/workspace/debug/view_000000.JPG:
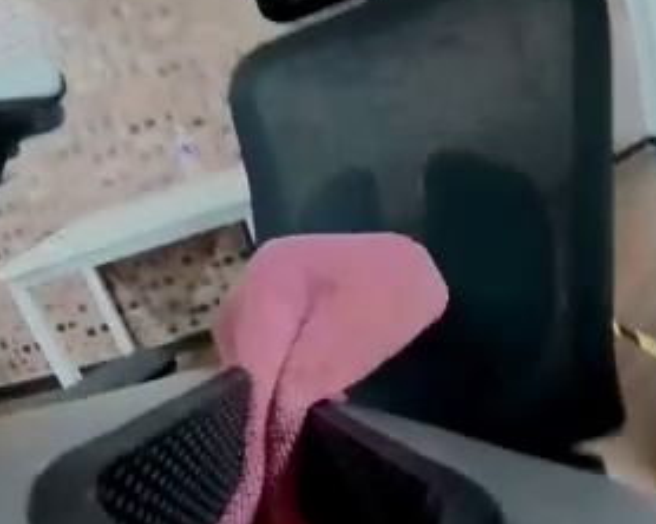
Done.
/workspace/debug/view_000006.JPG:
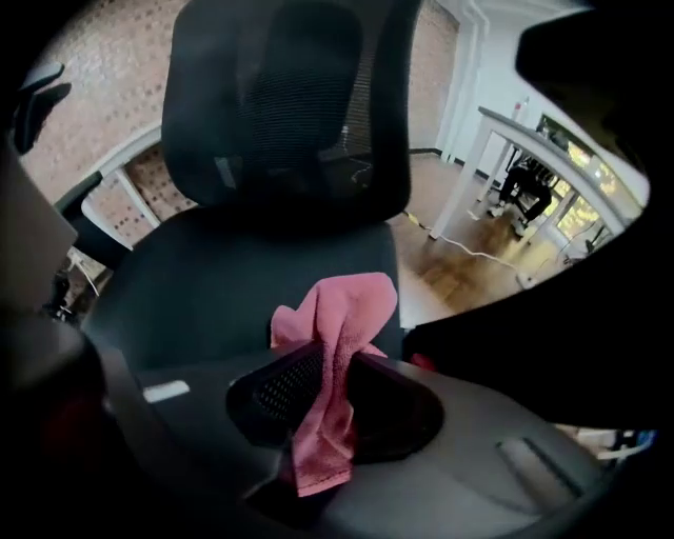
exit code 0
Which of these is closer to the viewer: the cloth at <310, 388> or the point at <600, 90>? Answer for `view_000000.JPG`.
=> The cloth at <310, 388>
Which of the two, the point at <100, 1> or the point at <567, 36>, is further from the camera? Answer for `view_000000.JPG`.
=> The point at <100, 1>
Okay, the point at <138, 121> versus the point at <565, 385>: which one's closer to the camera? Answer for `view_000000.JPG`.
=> The point at <565, 385>
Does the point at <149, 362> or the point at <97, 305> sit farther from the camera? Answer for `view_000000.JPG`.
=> The point at <97, 305>
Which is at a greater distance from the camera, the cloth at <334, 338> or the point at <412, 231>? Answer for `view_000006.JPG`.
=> The point at <412, 231>
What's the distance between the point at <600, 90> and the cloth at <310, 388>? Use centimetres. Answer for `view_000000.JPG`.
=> 37.0 cm
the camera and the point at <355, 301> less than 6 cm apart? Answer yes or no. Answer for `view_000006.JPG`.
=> No
